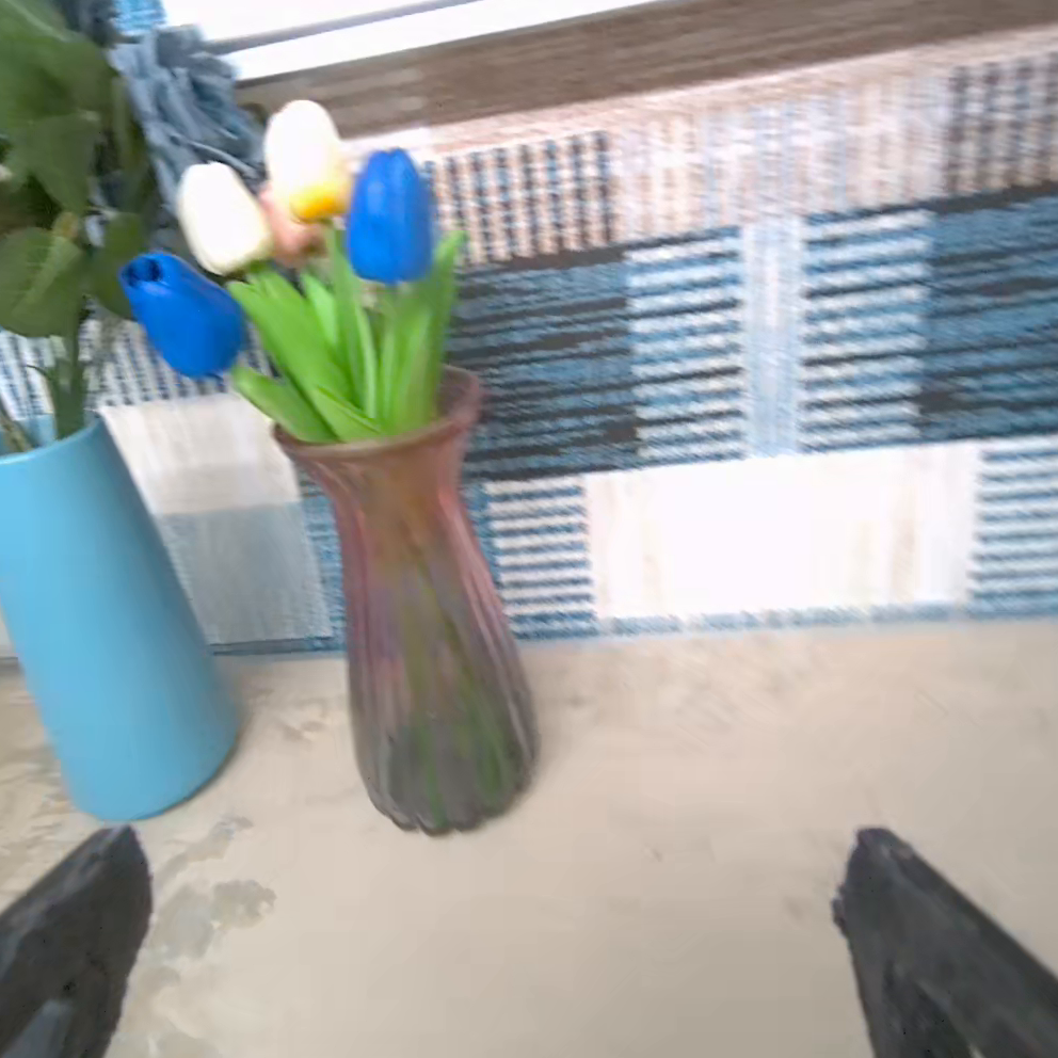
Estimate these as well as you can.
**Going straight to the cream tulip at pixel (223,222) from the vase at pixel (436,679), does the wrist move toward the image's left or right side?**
Left.

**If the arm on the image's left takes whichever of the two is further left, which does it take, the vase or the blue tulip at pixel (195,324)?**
The blue tulip.

